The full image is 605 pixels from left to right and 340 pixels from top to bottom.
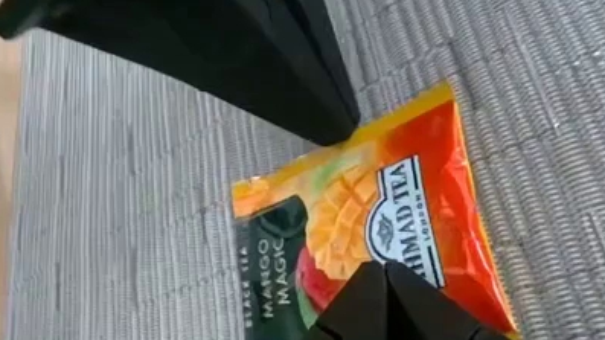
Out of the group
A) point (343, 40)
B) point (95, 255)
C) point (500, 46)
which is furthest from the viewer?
point (95, 255)

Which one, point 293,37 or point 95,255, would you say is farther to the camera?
point 95,255

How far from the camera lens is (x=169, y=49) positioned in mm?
117

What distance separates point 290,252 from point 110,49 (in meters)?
0.066

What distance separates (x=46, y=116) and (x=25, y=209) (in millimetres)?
50

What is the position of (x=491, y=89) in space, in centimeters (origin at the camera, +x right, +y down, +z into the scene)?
(4.3, -1.9, 11.1)

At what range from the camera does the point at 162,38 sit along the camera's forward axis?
114mm

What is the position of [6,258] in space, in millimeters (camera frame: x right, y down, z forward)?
(-150, 45, 261)

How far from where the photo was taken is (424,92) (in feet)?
0.402

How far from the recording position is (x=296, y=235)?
0.133 m

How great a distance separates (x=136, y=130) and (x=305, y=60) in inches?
4.58

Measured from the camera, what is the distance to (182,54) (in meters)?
0.117

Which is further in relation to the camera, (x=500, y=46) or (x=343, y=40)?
(x=343, y=40)

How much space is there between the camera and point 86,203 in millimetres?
222

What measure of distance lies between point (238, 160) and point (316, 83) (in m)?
0.052

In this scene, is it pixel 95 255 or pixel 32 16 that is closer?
pixel 32 16

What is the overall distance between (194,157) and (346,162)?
7.0cm

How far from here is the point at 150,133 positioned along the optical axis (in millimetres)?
202

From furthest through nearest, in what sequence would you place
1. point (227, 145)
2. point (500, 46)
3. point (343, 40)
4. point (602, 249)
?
point (227, 145), point (343, 40), point (500, 46), point (602, 249)

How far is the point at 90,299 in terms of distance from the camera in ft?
0.656

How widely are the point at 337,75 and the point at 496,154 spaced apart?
0.043 m

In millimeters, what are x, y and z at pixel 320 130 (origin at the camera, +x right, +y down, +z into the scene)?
(5, -10, 131)

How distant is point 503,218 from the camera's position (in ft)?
0.332
